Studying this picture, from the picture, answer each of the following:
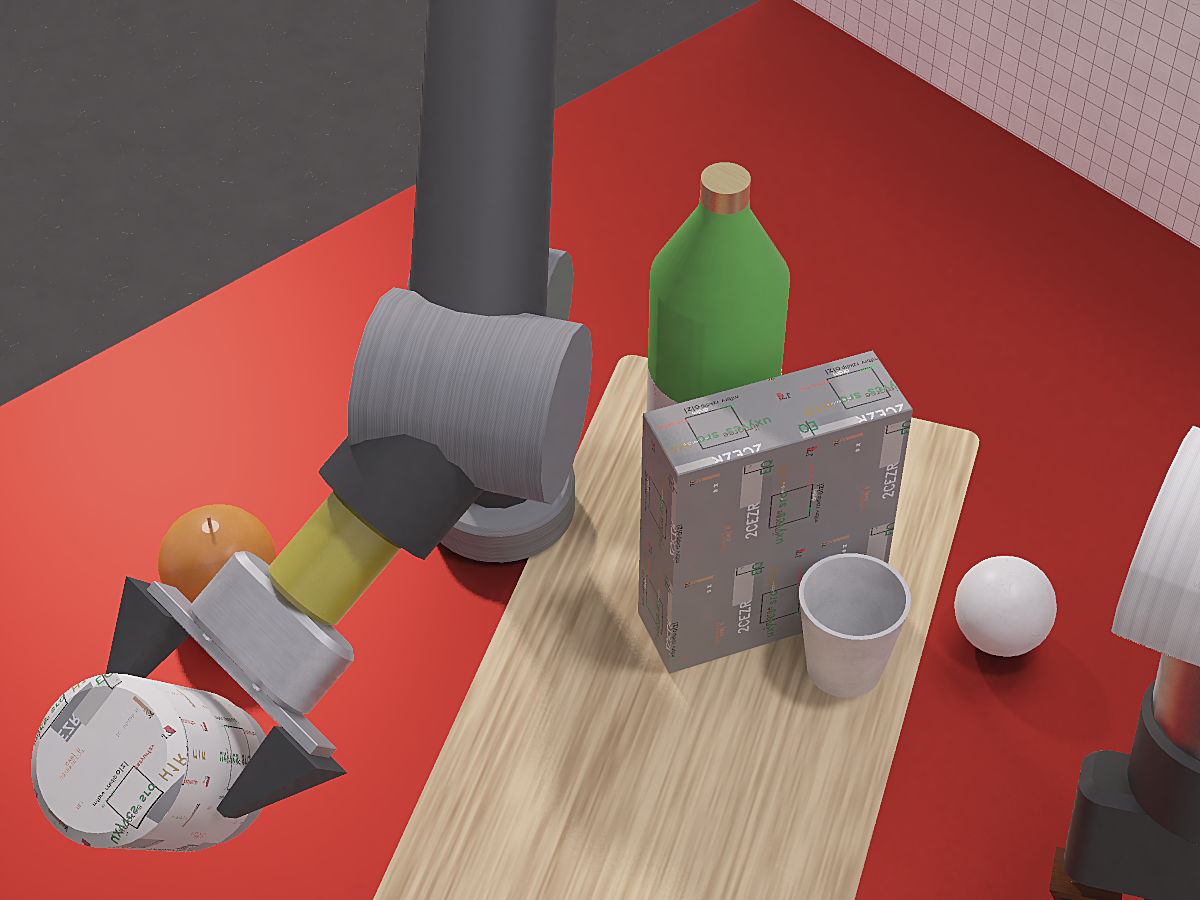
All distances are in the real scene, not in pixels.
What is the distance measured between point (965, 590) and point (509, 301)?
554 mm

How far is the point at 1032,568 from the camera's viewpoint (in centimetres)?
136.6

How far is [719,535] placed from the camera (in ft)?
4.25

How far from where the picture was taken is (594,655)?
139.2cm

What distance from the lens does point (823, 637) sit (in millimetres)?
1318

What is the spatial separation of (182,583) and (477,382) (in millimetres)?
541

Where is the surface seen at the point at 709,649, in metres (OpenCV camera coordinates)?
(0.073, 0.132, 1.378)

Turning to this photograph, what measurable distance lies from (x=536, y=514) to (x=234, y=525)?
206mm

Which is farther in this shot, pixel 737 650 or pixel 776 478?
pixel 737 650

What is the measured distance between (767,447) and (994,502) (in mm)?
300

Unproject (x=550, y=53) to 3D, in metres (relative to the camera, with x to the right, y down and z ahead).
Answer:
(-0.023, -0.187, 0.977)

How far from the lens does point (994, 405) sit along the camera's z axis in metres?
1.56

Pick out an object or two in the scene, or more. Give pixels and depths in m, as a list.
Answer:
- cup [853, 610]: 1.382 m
- jar [142, 764]: 0.883 m

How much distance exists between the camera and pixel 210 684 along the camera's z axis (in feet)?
4.52

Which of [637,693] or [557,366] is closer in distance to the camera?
[557,366]

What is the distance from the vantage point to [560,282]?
1.32 m

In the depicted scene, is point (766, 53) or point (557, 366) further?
point (766, 53)

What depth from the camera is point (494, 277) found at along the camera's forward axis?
0.92 metres
